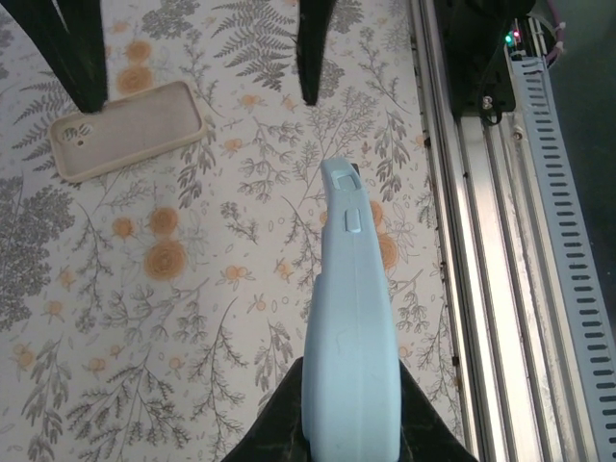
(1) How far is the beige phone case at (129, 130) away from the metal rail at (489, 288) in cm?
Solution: Roughly 40.2 cm in a straight line.
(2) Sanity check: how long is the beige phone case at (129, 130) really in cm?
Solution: I make the beige phone case at (129, 130) about 15.2 cm.
